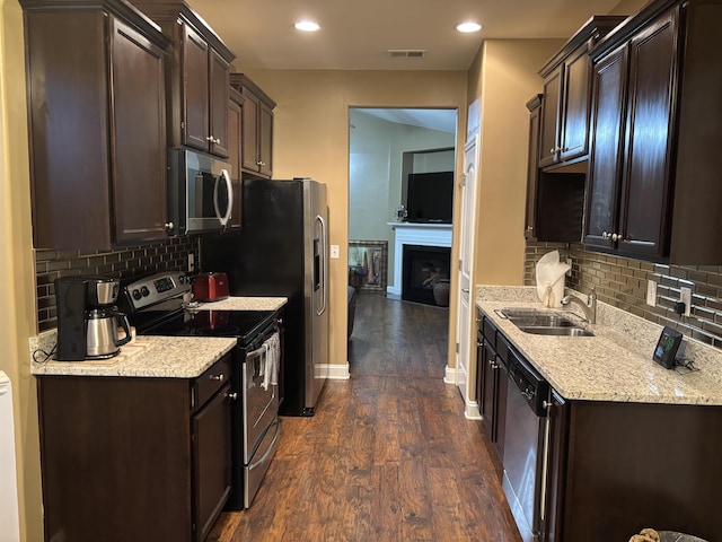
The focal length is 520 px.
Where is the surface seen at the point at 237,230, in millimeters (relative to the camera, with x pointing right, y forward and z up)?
(-859, 3631, 279)

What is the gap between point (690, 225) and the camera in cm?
179

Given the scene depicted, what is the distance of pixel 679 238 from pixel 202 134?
219cm

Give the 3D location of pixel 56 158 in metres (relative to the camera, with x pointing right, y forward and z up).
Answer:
(-1.13, 1.94, 0.42)

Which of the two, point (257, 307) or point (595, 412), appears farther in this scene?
point (257, 307)

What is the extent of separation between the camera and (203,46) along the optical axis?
265cm

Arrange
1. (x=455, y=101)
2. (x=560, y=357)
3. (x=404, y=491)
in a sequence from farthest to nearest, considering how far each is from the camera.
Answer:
(x=455, y=101), (x=404, y=491), (x=560, y=357)

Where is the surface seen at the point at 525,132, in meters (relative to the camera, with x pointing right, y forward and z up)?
(1.14, 3.63, 0.96)

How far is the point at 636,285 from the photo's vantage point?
2.58 m

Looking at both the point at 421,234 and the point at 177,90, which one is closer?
the point at 177,90

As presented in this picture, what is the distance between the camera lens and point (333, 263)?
15.0 feet

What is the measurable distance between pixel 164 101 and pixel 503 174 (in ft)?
7.49

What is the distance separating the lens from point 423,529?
2.50 m

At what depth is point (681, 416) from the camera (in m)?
1.81

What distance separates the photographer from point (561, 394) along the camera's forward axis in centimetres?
187

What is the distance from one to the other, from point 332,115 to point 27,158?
9.43ft

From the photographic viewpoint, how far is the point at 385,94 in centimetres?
444

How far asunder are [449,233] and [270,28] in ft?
19.2

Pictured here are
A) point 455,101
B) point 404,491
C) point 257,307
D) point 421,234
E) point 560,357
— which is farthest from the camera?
point 421,234

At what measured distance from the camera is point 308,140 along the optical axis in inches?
176

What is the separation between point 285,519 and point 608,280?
214 cm

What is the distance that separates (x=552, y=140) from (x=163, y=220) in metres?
2.17

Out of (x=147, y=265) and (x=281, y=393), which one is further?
(x=281, y=393)
